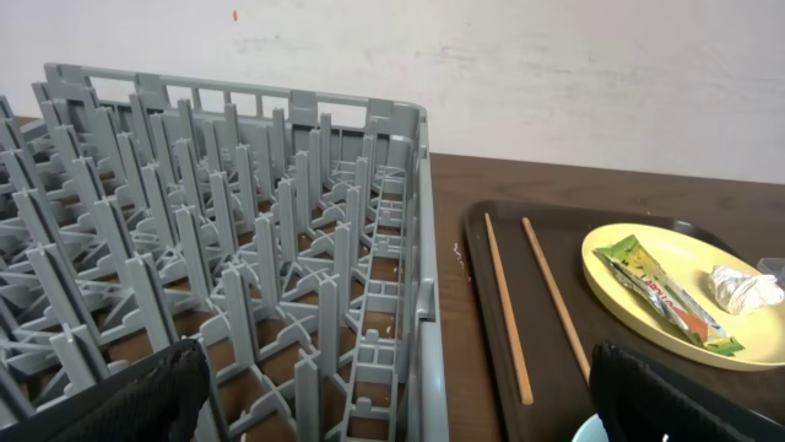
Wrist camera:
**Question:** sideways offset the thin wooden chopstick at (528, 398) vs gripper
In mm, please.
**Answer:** Just about 90 millimeters right.

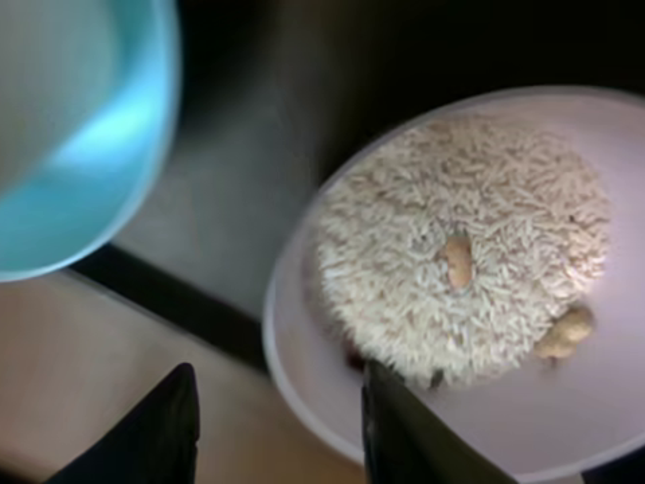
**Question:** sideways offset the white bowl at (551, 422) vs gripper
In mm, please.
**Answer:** Just about 90 millimeters right.

